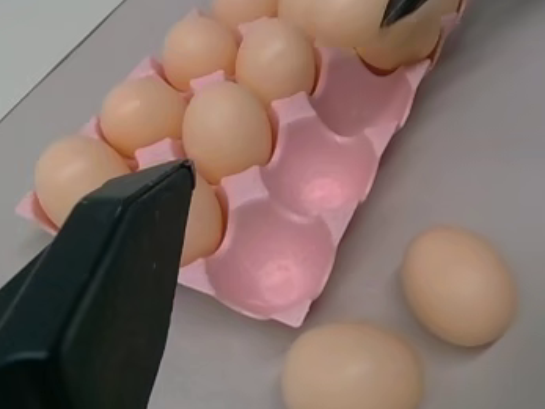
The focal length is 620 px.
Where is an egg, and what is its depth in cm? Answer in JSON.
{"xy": [352, 376], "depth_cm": 19.8}
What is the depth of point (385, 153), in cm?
30.0
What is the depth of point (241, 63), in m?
0.288
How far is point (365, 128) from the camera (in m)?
0.293
